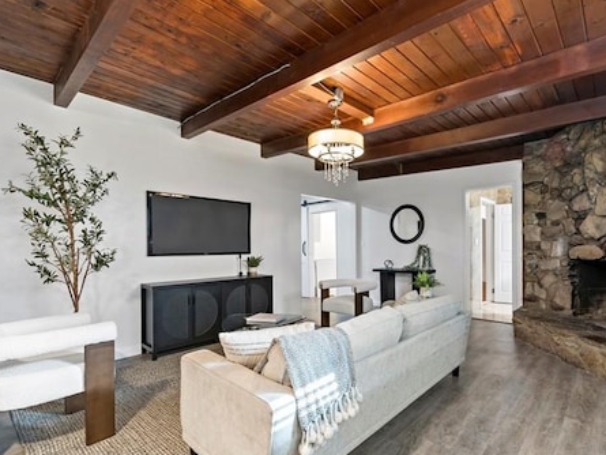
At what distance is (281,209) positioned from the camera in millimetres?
5507

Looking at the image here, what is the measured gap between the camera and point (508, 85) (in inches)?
103

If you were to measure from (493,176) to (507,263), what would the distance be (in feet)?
7.16

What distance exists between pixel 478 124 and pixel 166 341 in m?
4.23

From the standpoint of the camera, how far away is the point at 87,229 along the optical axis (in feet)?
12.3

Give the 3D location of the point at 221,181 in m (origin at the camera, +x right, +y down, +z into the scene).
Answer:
(-1.01, -0.59, 4.82)

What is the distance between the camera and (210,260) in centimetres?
466

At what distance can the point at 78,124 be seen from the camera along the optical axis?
12.3 feet

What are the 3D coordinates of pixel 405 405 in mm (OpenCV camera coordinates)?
(658, 1130, 2178)

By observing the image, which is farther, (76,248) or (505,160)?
(505,160)

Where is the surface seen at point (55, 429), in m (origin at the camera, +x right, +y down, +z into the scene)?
(-1.53, 1.28, 2.49)

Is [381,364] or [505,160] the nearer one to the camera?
[381,364]

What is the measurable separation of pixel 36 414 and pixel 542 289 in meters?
5.03

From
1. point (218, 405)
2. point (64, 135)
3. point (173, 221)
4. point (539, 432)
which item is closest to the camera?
point (218, 405)

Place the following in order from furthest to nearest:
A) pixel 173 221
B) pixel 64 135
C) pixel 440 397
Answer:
pixel 173 221
pixel 64 135
pixel 440 397

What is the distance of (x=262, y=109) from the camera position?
393 centimetres

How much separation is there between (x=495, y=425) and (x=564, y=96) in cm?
305

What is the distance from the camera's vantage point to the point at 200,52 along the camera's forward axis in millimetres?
2784

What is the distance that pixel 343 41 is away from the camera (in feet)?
7.58

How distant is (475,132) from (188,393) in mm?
3954

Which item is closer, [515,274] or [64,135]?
[64,135]

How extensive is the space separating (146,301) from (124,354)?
57 cm

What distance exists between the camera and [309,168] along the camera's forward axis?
6032mm
